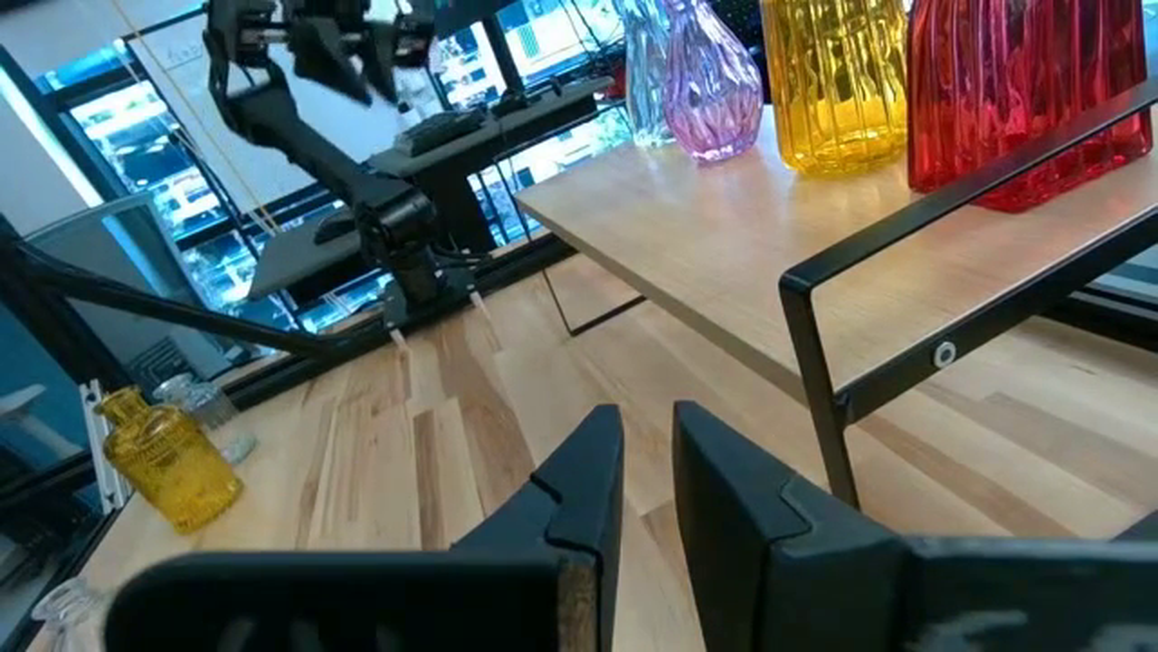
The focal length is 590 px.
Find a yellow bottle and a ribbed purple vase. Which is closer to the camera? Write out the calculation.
Yellow bottle: pixel (163, 453), depth ≈ 48.3 cm
Ribbed purple vase: pixel (713, 91), depth ≈ 35.0 cm
Compare the depths: 35.0 < 48.3
Closer: ribbed purple vase
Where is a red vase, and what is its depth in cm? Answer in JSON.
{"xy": [1019, 62], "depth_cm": 18.7}
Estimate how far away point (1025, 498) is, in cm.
26.2
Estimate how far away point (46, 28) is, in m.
2.744
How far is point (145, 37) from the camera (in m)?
2.693
